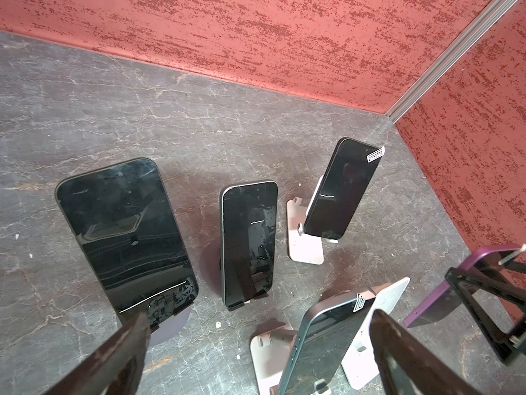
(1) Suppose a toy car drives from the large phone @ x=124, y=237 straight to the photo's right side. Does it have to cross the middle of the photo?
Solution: Yes.
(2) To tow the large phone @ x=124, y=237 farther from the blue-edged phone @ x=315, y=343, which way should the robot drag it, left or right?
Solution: Left.
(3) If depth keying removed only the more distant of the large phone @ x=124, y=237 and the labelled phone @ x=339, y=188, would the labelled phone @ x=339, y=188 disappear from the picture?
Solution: Yes.
